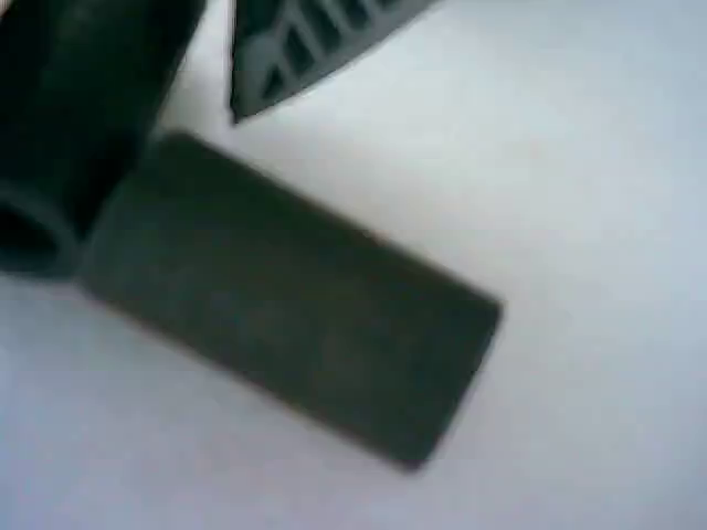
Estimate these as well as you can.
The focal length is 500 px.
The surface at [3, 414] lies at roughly 16.2 cm from the camera.
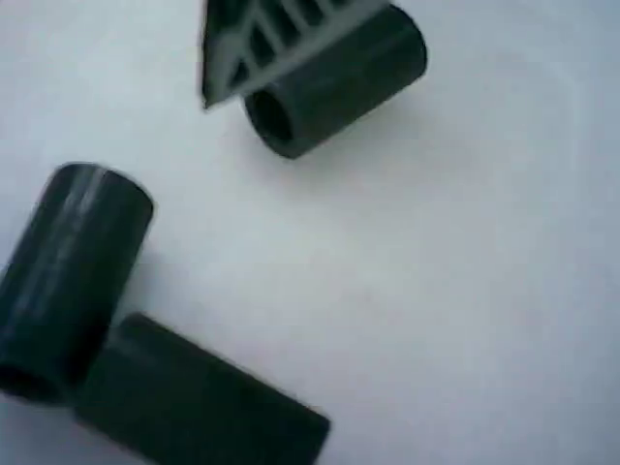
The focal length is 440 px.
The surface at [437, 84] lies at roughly 16.5 cm from the camera.
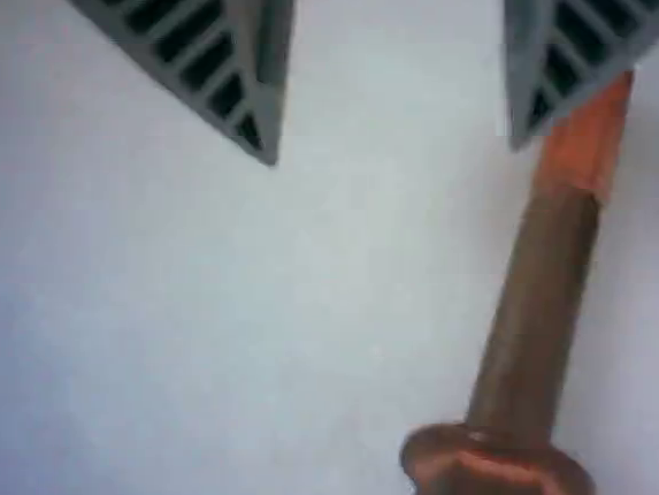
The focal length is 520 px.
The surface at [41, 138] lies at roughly 17.3 cm from the camera.
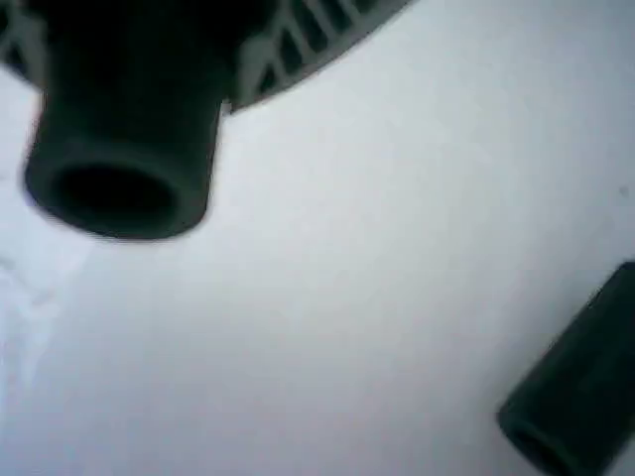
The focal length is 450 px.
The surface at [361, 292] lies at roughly 19.7 cm from the camera.
